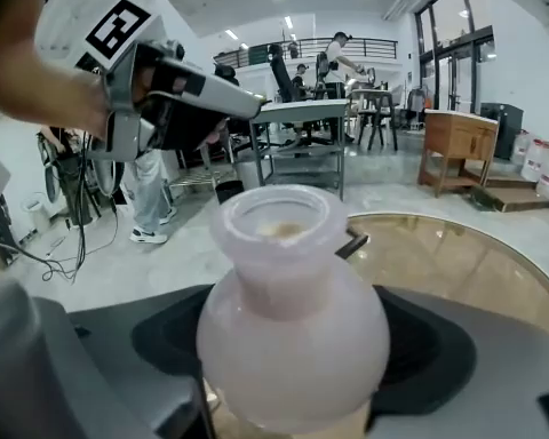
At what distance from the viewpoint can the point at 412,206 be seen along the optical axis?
109.5 centimetres

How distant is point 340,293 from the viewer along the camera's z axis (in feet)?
0.187

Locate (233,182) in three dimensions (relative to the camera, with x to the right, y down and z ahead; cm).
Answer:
(-33.4, -29.8, 137.4)

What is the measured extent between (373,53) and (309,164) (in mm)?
6705

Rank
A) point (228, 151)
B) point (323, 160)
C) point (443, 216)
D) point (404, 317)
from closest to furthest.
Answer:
point (404, 317) → point (443, 216) → point (323, 160) → point (228, 151)

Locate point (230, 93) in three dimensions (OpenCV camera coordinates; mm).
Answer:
(-45, -116, 136)

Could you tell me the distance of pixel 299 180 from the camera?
1.422m

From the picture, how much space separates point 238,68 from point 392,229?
8.244 metres

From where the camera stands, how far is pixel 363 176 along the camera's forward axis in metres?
1.518

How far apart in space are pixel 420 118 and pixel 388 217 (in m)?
6.347

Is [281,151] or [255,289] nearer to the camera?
[255,289]

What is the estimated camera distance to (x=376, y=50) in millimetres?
3819

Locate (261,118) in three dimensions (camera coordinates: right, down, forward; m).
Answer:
(-0.105, -0.692, 1.070)

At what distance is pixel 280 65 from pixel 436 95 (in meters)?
5.373

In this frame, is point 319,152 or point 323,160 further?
point 323,160

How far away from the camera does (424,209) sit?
3.351 feet

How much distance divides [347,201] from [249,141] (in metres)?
1.339

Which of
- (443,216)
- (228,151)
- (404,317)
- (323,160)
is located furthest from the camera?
(228,151)

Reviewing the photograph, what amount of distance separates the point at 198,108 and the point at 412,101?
661.2cm

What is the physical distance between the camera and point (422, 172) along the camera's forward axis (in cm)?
130.0

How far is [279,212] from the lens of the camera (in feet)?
0.200

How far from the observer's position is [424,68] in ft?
9.610
